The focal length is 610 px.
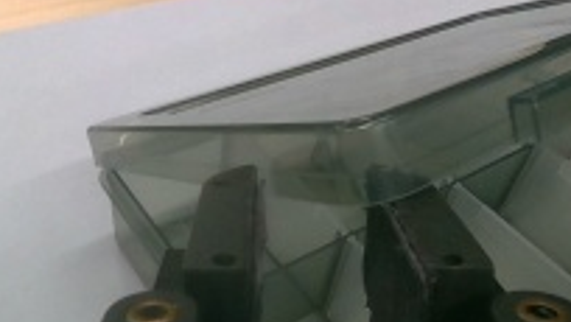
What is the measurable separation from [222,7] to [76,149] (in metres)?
0.145

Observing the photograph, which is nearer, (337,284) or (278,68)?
(337,284)

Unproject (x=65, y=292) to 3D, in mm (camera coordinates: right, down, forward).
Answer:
(-74, 44, 198)

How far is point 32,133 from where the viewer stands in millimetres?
252

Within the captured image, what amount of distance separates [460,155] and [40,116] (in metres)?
0.216

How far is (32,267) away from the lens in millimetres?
203

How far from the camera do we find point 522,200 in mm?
245

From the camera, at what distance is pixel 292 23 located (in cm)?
35.5

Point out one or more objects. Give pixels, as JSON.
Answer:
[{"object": "lid", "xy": [446, 77]}]

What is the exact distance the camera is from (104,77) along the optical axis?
28.9 cm

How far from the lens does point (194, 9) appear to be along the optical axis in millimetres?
348

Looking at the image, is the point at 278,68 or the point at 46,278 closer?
the point at 46,278

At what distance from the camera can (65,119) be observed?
10.31 inches

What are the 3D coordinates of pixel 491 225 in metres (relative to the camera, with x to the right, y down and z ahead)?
(0.066, 0.021, 0.200)

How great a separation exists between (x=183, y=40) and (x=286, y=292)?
184 mm

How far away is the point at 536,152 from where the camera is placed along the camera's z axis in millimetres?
235

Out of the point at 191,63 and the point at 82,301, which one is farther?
the point at 191,63

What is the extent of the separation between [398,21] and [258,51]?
10.0 cm
